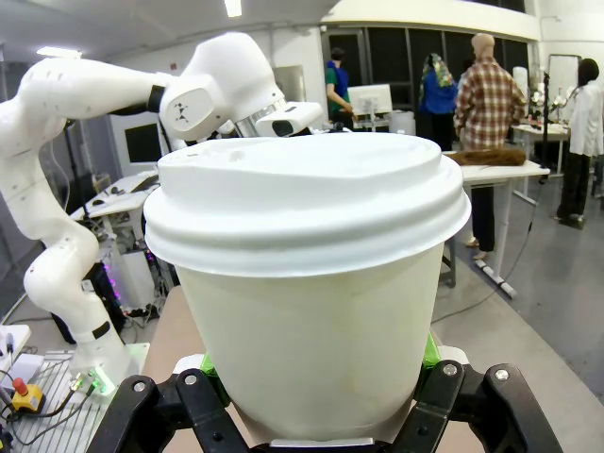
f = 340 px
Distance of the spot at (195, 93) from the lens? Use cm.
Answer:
40.8 cm.
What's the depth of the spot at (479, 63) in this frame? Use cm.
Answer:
197.0 cm.
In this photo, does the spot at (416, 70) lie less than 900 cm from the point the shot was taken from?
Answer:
Yes.
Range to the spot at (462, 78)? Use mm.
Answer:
2102 mm.
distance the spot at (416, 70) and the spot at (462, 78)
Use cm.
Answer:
445.3 cm.
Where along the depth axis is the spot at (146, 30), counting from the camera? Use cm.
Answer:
402.1 cm.
